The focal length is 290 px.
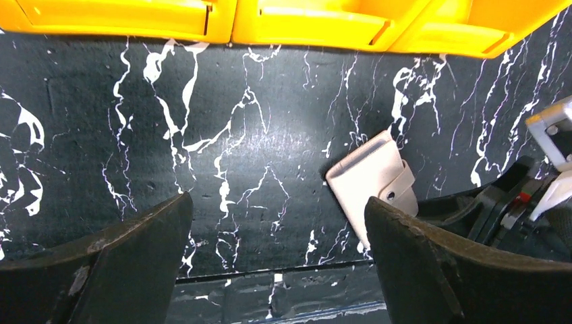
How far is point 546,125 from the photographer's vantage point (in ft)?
0.596

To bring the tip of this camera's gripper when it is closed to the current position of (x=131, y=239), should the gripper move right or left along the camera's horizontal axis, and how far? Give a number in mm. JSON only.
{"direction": "left", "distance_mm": 44}

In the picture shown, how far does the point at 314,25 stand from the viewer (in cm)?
18.9

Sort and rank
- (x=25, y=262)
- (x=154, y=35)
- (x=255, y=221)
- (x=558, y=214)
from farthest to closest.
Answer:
(x=255, y=221)
(x=558, y=214)
(x=154, y=35)
(x=25, y=262)

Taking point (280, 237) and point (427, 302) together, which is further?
point (280, 237)

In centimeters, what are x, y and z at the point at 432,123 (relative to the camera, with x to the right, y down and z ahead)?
(15.9, -4.4, 30.6)

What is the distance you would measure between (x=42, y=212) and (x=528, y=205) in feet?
1.136

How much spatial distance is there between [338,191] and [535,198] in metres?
0.144

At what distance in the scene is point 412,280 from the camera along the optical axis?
0.095m

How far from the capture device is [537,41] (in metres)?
0.316

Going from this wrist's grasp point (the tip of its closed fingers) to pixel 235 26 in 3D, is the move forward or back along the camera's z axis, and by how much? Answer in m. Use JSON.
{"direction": "forward", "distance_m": 0.027}

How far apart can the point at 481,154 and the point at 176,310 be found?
38.3cm

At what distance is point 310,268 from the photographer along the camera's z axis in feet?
1.060

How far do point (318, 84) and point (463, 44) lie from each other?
0.123 metres

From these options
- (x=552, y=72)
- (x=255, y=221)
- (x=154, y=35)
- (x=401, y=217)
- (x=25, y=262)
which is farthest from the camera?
(x=552, y=72)

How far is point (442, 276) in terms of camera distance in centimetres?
7.7

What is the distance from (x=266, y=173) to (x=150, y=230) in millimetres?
164

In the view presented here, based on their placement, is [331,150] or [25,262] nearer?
[25,262]

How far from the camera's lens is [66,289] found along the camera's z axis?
6.3 cm

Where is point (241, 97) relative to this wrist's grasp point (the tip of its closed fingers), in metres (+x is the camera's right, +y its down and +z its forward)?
(-0.029, -0.071, 0.083)

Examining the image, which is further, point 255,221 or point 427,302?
point 255,221

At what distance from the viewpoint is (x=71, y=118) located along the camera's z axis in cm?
19.9

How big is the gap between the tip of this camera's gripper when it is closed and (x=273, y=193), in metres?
0.123

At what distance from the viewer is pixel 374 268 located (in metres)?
0.358

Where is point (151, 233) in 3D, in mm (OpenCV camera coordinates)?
(-46, 25, 103)

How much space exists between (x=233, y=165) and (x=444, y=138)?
0.766 feet

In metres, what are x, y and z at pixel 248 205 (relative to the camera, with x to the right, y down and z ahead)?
(-0.030, 0.037, 0.268)
